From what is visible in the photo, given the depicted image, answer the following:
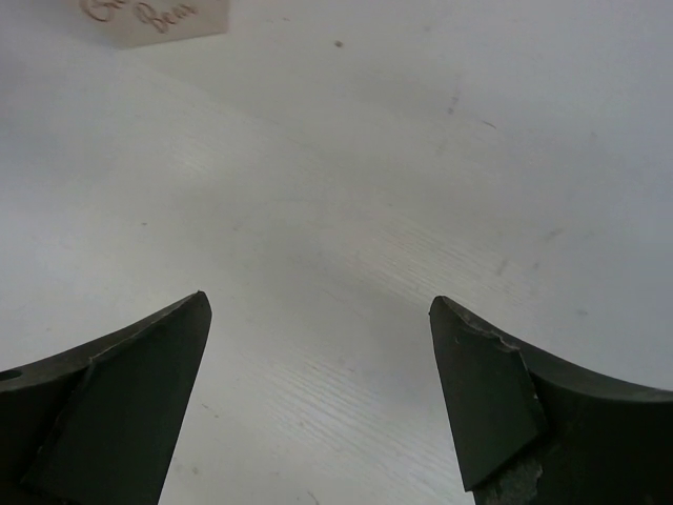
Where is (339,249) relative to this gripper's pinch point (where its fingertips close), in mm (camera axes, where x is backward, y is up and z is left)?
(-184, 24, -8)

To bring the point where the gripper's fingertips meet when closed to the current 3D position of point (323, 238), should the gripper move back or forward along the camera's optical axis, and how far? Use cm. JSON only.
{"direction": "forward", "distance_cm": 18.7}

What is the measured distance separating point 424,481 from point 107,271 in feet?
1.05

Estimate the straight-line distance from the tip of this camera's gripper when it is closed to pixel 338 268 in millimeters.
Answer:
183

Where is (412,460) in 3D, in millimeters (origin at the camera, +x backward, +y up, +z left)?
(-306, -151, -57)

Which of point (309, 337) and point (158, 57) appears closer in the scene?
point (309, 337)

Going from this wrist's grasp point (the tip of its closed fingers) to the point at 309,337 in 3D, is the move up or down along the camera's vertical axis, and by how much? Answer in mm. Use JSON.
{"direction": "down", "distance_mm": 46}

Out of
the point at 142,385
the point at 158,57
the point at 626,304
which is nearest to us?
the point at 142,385

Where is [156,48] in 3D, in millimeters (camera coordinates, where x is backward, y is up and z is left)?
(-386, 199, 171)

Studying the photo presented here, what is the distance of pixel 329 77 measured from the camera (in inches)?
13.74

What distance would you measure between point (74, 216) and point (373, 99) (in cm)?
29.7

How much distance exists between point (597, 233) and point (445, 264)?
11.1 centimetres

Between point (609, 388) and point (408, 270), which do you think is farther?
point (408, 270)

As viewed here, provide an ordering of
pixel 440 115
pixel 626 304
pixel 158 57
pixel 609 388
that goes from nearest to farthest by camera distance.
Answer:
1. pixel 609 388
2. pixel 626 304
3. pixel 440 115
4. pixel 158 57

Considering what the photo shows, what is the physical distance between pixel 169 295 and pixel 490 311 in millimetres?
266

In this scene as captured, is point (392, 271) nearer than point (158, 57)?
Yes

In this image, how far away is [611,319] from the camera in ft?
0.95

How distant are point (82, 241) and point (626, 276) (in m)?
0.45

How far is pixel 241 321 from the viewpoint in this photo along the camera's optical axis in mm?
343

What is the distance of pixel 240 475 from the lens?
13.01 inches

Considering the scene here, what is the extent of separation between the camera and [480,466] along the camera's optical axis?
0.330ft

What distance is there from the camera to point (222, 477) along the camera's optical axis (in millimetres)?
333

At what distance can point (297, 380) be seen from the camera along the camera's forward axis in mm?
329

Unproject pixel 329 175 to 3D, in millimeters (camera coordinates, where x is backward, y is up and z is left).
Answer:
(-341, 69, 6)

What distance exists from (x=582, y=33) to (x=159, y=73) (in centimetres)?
36.2

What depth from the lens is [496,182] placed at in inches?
12.36

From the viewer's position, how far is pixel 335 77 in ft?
1.14
